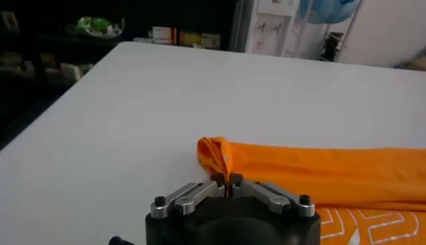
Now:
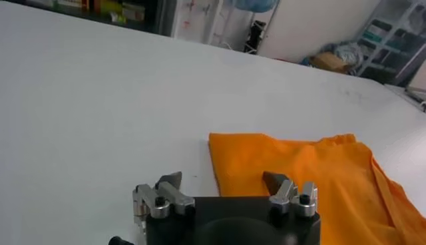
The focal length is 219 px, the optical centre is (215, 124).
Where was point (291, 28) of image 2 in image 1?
[375, 35]
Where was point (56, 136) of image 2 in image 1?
[173, 127]
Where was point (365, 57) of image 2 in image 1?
out of view
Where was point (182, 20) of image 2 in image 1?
[254, 42]
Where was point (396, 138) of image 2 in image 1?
out of view
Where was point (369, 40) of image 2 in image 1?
out of view
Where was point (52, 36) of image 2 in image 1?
[162, 60]
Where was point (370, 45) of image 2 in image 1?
out of view
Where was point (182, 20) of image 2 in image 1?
[254, 41]
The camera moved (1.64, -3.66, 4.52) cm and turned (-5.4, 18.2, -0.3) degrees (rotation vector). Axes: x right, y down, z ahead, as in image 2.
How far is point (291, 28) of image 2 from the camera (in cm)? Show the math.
Match in image 1: (375, 35)
Lens distortion: small
With the camera's turn undone = (375, 35) rotated by (5.4, -18.2, 0.3) degrees = (290, 27)
Parallax in x = 290 − 291 = -1 px, too small to triangulate
Depth by eye ≈ 210.8 cm
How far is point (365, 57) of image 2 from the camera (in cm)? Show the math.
Match in image 1: out of view, so can't triangulate
Depth by eye ≈ 238.4 cm
